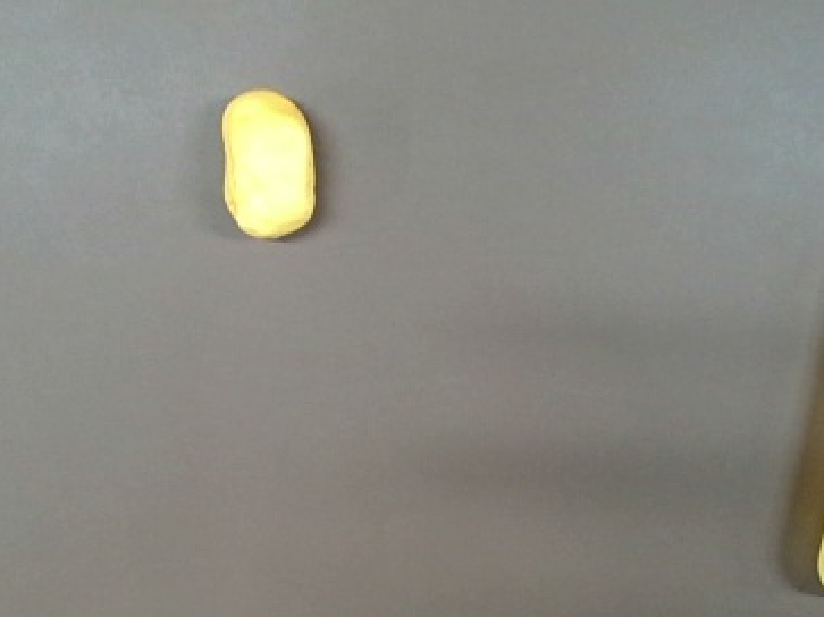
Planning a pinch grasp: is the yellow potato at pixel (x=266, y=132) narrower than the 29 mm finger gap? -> No.
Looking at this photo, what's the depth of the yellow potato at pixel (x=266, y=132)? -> Around 541 mm.
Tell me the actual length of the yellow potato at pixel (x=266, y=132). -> Around 90 mm.
